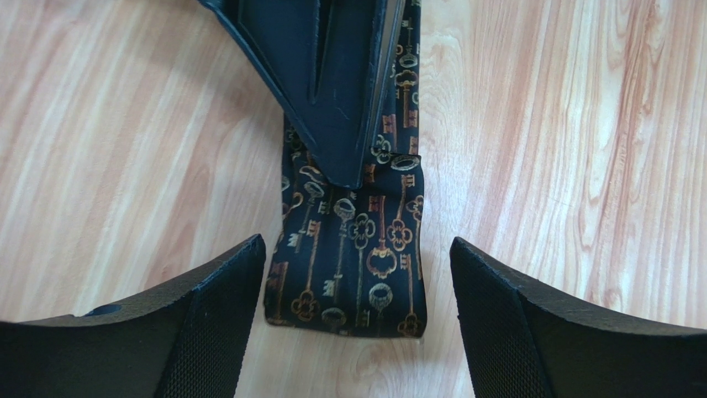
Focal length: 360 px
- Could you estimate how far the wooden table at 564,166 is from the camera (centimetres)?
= 18.4
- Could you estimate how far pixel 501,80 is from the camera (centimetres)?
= 18.9
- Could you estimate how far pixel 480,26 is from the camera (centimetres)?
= 19.3
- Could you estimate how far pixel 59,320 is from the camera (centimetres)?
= 6.2
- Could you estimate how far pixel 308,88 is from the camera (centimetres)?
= 13.4
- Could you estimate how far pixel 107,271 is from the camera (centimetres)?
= 16.1
